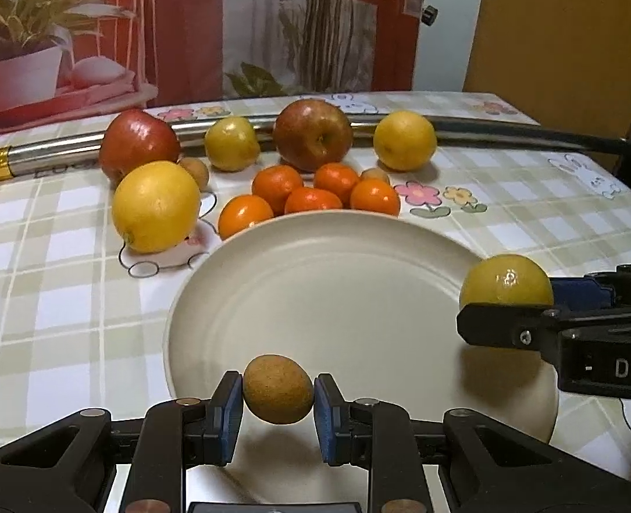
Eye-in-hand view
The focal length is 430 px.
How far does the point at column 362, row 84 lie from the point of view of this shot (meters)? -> Seen from the camera, the point at column 362, row 84 lies at a depth of 0.743 m.
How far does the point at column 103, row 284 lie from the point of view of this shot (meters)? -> Seen from the camera, the point at column 103, row 284 lies at a depth of 0.230 m.
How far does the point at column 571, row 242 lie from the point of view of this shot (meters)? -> Seen from the camera, the point at column 571, row 242 lies at a depth of 0.321 m.
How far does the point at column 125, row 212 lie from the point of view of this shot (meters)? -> Seen from the camera, the point at column 125, row 212 lies at a depth of 0.230 m.
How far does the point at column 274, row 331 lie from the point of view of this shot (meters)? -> Seen from the camera, the point at column 274, row 331 lies at a depth of 0.213 m.
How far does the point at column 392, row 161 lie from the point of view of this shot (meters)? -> Seen from the camera, the point at column 392, row 161 lies at a depth of 0.354 m.
